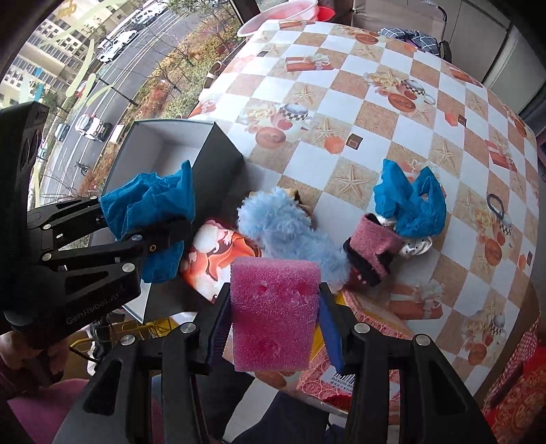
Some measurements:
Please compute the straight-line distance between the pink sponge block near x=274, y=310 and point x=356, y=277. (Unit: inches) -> 5.7 in.
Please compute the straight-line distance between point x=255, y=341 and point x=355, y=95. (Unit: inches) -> 14.8 in.
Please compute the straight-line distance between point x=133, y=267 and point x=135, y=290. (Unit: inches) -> 0.5 in.
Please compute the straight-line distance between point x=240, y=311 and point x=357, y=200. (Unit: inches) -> 9.0 in.
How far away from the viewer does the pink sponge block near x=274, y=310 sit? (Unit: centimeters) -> 10.1 cm.
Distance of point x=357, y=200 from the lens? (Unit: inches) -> 10.6 in.
